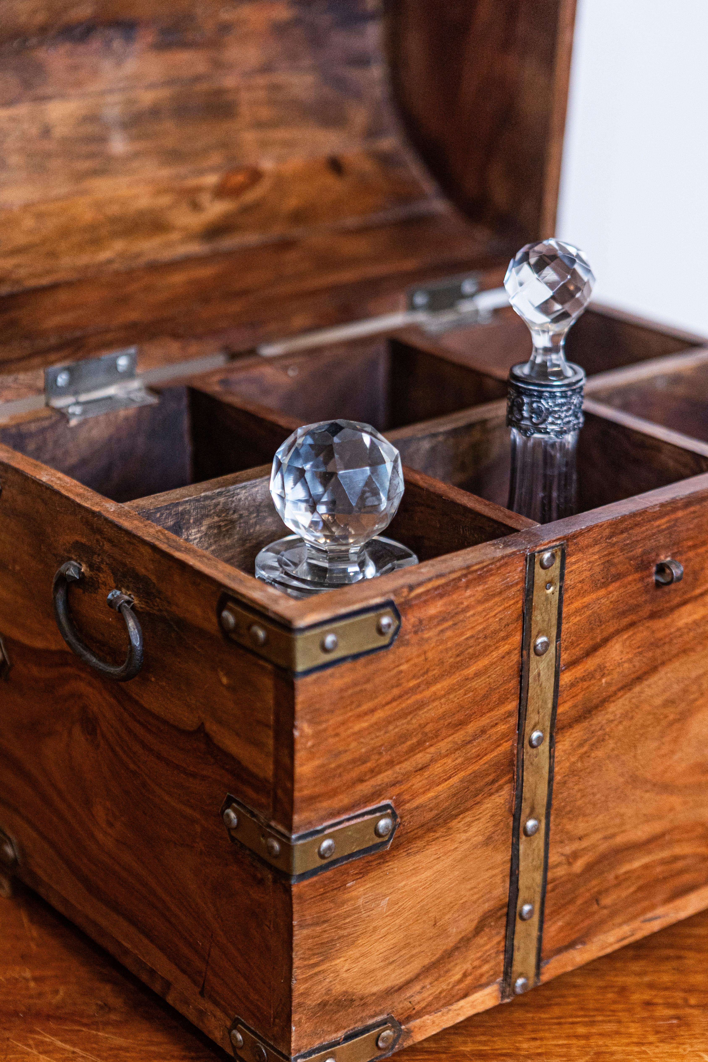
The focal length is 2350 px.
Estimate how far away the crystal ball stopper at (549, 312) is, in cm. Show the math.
Endpoints: (558, 240), (527, 380)
Real span ≈ 5.7 cm
Apparent span = √((558 - 527)² + (380 - 240)²) = 143 px
Depth = focal length · real span / apparent span = 2350 · 5.7 / 143 = 93.7 cm
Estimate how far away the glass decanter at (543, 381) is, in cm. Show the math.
Endpoints: (549, 238), (549, 521)
Real span ≈ 11.2 cm
Apparent span = 521 - 238 = 283 px
Depth = focal length · real span / apparent span = 2350 · 11.2 / 283 = 93.0 cm
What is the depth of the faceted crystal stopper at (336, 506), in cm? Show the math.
Endpoints: (336, 419), (336, 587)
Real span ≈ 6.2 cm
Apparent span = 587 - 419 = 168 px
Depth = focal length · real span / apparent span = 2350 · 6.2 / 168 = 86.7 cm
